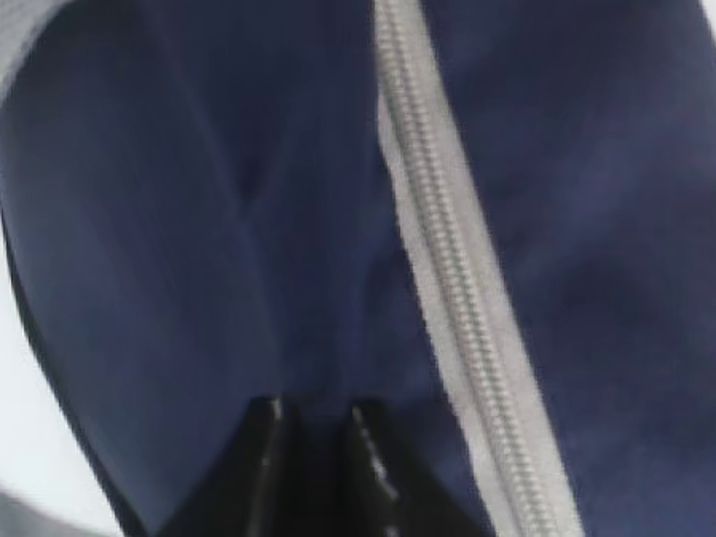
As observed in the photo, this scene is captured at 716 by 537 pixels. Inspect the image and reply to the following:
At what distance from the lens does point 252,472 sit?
0.304 feet

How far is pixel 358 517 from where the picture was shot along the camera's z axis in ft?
0.312

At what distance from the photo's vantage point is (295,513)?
0.346ft

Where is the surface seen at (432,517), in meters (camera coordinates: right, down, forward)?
(0.008, 0.026, 0.085)

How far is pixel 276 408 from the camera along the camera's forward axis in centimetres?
11.1

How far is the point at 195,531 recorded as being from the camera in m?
0.081

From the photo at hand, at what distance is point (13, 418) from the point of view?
0.985 ft

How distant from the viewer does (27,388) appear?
301mm

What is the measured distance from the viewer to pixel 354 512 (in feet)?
0.321

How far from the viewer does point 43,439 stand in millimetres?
302
